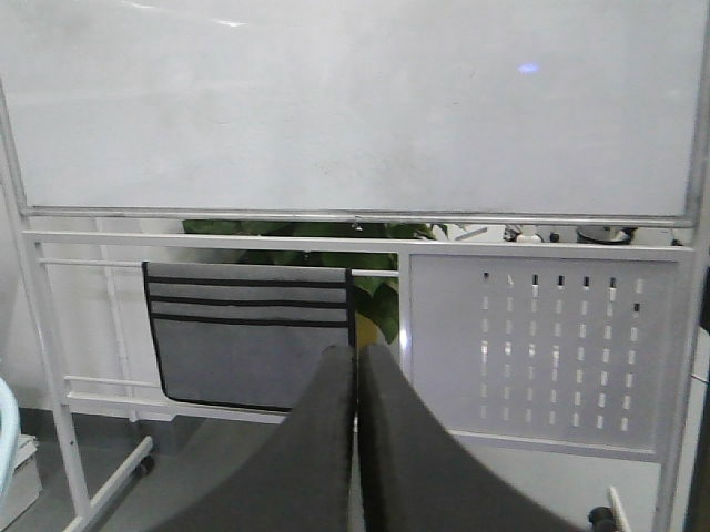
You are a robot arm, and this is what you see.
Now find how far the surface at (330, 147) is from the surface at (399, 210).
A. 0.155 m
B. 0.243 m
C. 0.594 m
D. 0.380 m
A
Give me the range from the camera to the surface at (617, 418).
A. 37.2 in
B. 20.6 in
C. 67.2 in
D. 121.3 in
A
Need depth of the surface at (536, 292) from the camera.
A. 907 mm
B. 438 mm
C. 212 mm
A
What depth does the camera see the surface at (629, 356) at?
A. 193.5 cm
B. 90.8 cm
B
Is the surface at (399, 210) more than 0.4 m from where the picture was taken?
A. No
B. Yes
B
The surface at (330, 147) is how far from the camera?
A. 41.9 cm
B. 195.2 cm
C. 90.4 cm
C
